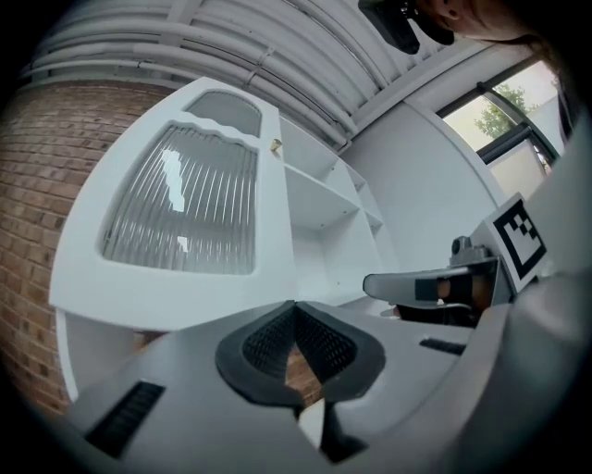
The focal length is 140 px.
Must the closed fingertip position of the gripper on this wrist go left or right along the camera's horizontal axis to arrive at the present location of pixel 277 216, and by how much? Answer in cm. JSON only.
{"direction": "left", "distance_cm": 3.6}

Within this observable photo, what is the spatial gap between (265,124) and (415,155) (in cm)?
123.5

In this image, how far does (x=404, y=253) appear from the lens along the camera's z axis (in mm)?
863

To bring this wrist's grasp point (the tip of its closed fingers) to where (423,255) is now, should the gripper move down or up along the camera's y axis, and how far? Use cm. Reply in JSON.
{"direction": "down", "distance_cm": 8.0}

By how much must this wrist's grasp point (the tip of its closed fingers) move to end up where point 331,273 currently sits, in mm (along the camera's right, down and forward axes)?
(152, 117, 493)

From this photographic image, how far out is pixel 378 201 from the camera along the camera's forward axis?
3.538 ft

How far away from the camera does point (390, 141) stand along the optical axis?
3.313 feet

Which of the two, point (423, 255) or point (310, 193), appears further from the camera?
point (423, 255)

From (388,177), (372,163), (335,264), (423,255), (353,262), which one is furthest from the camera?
(372,163)

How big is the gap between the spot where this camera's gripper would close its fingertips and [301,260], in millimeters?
453

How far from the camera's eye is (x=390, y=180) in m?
1.005

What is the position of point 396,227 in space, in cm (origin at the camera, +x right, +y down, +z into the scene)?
(77.2, -6.4, 93.8)

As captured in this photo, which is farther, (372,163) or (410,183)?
(372,163)

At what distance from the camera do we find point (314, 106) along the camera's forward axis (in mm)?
1140

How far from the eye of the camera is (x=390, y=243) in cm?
67.5

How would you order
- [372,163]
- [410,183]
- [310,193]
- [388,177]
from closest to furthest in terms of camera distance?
[310,193] → [410,183] → [388,177] → [372,163]

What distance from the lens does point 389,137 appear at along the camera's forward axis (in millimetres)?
1016

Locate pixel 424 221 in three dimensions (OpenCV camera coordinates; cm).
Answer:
(90.6, -9.8, 78.0)

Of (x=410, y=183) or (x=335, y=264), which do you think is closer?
(x=335, y=264)

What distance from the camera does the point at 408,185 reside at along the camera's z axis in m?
0.886

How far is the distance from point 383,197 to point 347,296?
1080 millimetres

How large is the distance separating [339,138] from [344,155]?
0.341m

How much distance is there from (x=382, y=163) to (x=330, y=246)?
1.047 metres

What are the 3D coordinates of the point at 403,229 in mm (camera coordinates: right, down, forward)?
(805, -49, 891)

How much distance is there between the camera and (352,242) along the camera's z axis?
1.801 feet

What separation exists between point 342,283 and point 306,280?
15.6cm

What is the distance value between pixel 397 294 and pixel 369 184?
1.327 m
